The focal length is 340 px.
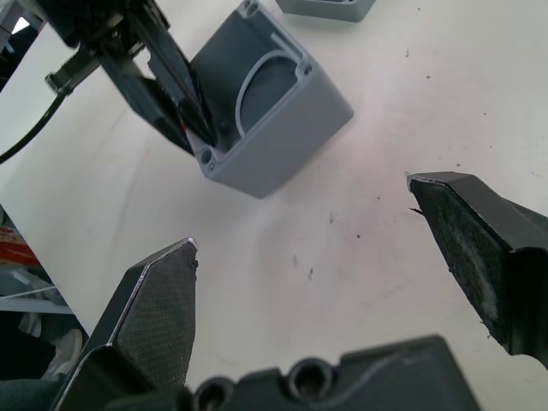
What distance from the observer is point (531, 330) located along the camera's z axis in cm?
6.4

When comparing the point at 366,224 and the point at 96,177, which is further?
the point at 96,177

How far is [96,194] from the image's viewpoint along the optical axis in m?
0.249

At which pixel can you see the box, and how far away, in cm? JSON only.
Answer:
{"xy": [274, 120], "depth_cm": 14.5}

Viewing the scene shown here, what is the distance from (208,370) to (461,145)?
0.160m

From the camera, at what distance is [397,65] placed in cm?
19.3

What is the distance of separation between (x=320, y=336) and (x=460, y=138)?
11.4 cm

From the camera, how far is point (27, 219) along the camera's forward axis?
0.264 m

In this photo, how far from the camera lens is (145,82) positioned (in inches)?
6.56

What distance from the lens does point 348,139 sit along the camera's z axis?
0.184 metres

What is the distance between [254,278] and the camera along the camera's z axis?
16.9cm

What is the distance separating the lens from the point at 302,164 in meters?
0.187

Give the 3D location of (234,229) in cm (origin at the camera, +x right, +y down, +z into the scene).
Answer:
(-2.2, 1.5, 18.5)

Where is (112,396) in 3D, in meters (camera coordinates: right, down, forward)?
(-0.030, 0.036, 0.062)

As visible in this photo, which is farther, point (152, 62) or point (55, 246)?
point (55, 246)

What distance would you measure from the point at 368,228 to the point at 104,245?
0.172m

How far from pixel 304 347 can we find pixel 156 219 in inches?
4.82
